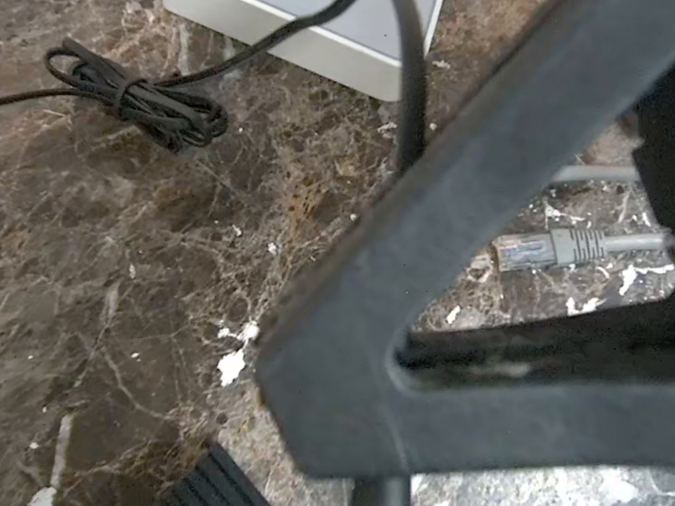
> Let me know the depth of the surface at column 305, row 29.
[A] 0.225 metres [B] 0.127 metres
A
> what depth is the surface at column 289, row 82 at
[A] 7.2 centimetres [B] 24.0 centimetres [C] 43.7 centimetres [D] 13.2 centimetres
B
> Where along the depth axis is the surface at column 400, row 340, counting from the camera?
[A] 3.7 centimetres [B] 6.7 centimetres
B
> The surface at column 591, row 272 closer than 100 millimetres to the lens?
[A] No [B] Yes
A
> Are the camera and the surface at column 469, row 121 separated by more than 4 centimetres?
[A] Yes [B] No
A
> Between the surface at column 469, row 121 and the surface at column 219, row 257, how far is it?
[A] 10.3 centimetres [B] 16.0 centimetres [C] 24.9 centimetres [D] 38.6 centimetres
B
